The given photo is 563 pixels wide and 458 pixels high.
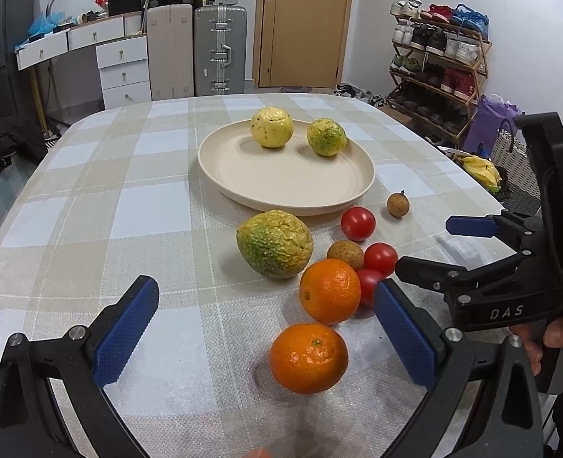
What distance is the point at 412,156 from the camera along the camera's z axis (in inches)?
14.50

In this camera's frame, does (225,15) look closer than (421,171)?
No

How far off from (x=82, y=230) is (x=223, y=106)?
0.355 m

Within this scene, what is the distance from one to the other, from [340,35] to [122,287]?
2681mm

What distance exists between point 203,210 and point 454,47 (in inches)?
62.91

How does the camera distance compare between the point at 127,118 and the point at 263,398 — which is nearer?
the point at 263,398

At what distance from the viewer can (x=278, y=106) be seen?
463 millimetres

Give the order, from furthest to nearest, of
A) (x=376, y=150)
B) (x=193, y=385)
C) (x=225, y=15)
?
1. (x=225, y=15)
2. (x=376, y=150)
3. (x=193, y=385)

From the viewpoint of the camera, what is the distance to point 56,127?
1.291 m

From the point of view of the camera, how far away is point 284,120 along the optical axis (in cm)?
28.6

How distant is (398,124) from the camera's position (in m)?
0.486

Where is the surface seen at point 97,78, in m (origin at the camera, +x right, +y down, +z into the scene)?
(-1.434, -1.137, 1.349)

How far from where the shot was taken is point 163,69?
4.168 ft

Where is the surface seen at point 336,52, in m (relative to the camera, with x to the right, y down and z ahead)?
(0.575, -1.705, 2.042)

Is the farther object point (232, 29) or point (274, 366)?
point (232, 29)

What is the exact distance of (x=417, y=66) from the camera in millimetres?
1252

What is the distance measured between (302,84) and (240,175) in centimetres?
234.5

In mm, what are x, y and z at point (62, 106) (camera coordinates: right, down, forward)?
(-1801, -962, 1345)

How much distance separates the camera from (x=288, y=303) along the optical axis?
0.173m

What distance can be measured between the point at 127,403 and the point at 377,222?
0.831 ft

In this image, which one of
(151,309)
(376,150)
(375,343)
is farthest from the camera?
(376,150)

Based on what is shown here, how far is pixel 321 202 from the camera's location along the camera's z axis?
0.252 m

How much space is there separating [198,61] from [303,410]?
5.730ft
